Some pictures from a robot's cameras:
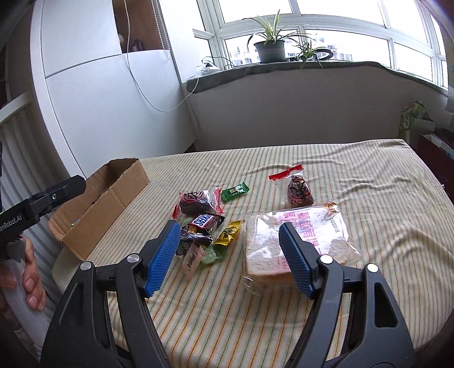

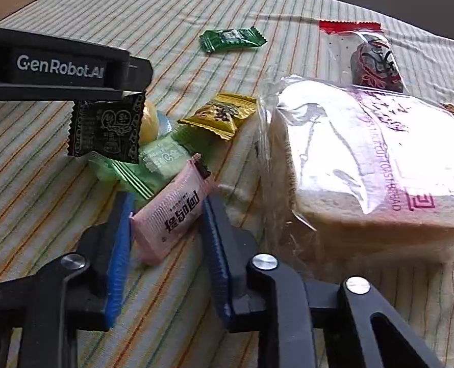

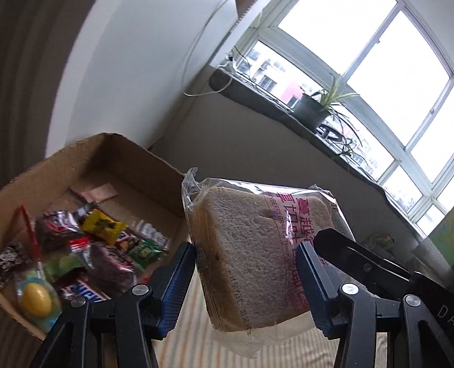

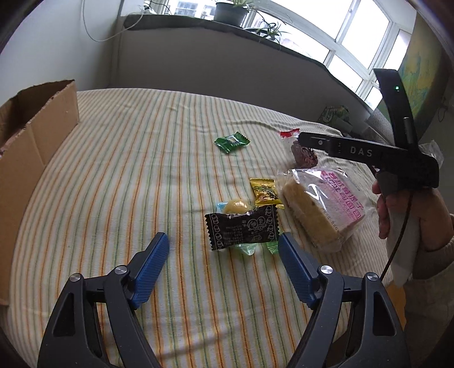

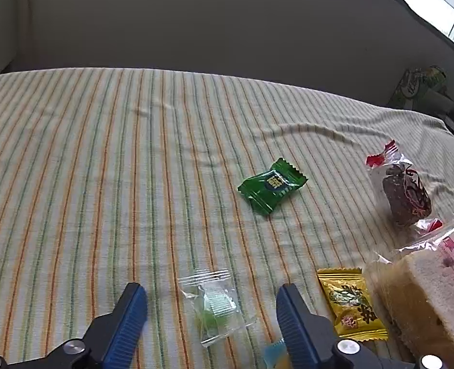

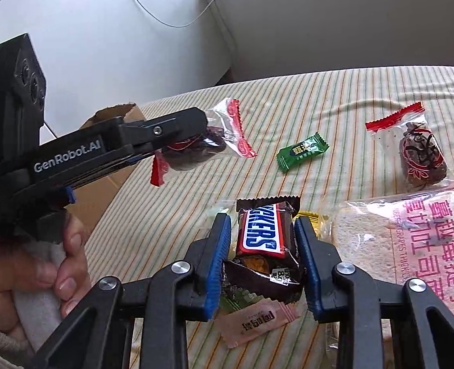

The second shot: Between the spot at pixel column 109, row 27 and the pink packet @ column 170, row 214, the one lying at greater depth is the spot at pixel column 109, row 27.
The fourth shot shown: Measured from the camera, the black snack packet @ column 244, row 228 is 4.6 inches away.
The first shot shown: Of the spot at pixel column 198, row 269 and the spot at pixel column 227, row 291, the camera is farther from the spot at pixel column 198, row 269.
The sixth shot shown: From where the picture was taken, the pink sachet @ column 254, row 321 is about 5.1 inches away.
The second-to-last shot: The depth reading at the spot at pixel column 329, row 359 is 2.7 inches.
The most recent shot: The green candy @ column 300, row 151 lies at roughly 8.0 inches from the camera.
